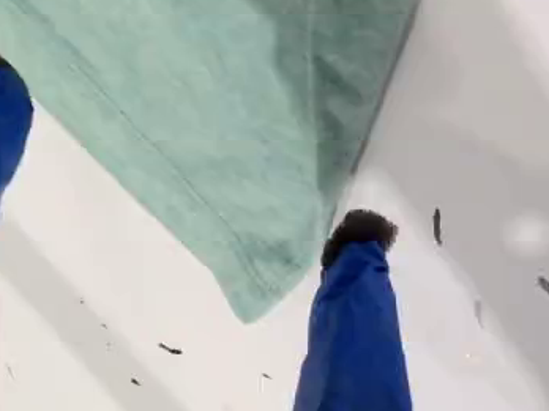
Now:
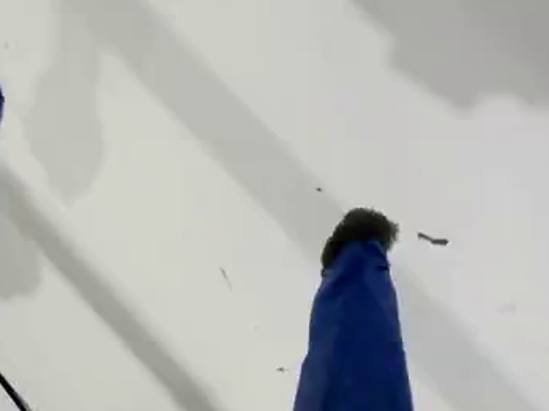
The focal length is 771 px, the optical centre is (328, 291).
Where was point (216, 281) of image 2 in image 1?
[14, 354]
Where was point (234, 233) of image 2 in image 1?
[25, 313]
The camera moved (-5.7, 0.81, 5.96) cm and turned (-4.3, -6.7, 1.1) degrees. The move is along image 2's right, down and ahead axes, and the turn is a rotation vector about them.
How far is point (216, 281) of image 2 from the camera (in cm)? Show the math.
In image 1: (14, 354)
Lens distortion: small
With the camera's turn undone = (14, 354) rotated by (4.3, 6.7, -1.1) degrees = (116, 300)
Disparity in x = 116 - 216 = -100 px
Pixels from centre = 116 - 328 = -212 px
Depth = (focal length · move right - pixels from centre · move ahead) / disparity = (771 · (-5.7) - (-212) · 5.96) / (-100) = (-4394.7 - (-1263.52)) / (-100) = -3131.18 / (-100) = 31.3 cm
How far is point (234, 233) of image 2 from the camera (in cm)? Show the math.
In image 1: (25, 313)
Lens distortion: small
With the camera's turn undone = (25, 313) rotated by (4.3, 6.7, -1.1) degrees = (125, 260)
Disparity in x = 125 - 234 = -109 px
Pixels from centre = 125 - 328 = -203 px
Depth = (focal length · move right - pixels from centre · move ahead) / disparity = (771 · (-5.7) - (-203) · 5.96) / (-109) = (-4394.7 - (-1209.88)) / (-109) = -3184.82 / (-109) = 29.2 cm
